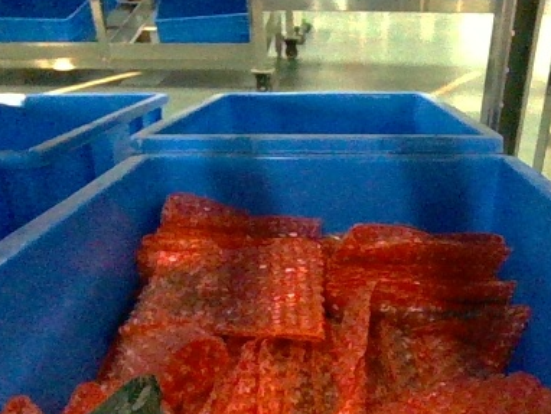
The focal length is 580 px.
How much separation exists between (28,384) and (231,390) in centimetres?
10.6

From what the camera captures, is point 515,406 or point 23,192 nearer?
point 515,406

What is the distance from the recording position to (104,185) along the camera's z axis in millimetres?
449

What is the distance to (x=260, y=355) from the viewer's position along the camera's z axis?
0.356 metres

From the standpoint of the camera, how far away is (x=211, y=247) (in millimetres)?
481

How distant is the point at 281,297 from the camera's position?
1.319 ft

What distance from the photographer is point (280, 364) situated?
350mm

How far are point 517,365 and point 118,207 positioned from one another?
0.327m

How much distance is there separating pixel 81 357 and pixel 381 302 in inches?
8.23

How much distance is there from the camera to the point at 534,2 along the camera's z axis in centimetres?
72.1

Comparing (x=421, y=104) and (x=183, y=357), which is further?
(x=421, y=104)

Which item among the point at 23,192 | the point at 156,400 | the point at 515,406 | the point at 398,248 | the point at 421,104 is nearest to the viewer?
the point at 156,400

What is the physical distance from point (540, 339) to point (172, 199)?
0.315 metres

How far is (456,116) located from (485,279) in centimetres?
31.0

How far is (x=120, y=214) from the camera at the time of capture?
0.460 metres

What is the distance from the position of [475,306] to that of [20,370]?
30.6 centimetres

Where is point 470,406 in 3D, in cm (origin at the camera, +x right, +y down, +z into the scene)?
(9.4, 9.6, 26.6)

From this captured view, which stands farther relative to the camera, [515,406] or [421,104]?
[421,104]

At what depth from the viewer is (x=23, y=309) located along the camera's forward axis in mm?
318

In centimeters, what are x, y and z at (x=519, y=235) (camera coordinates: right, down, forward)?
(19.4, 2.3, 44.4)

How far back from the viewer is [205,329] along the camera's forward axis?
0.378 m

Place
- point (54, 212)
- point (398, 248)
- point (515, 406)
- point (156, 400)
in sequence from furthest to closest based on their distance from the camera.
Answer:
point (398, 248) > point (54, 212) > point (515, 406) > point (156, 400)

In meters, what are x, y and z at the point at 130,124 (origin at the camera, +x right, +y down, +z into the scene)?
(-0.196, -0.111, 0.837)
